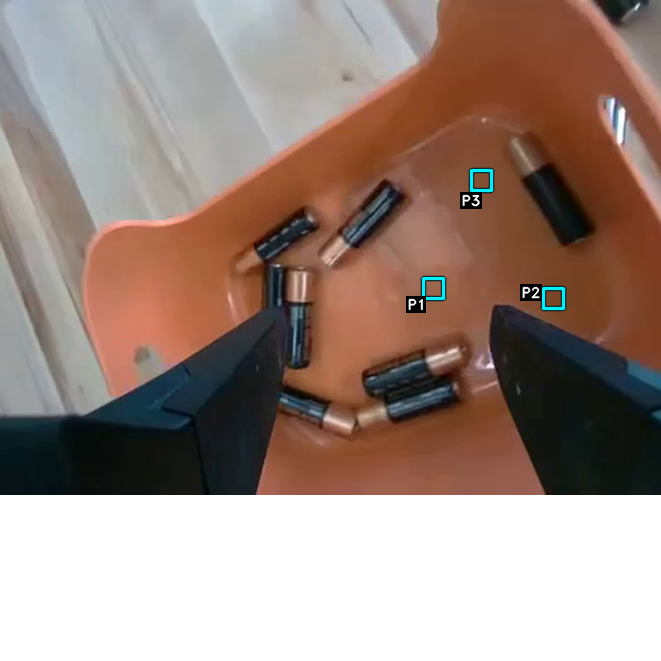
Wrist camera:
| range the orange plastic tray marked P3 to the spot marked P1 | 5.3 cm |
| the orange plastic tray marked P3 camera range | 19.4 cm |
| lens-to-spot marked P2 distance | 18.1 cm |
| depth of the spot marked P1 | 20.4 cm |
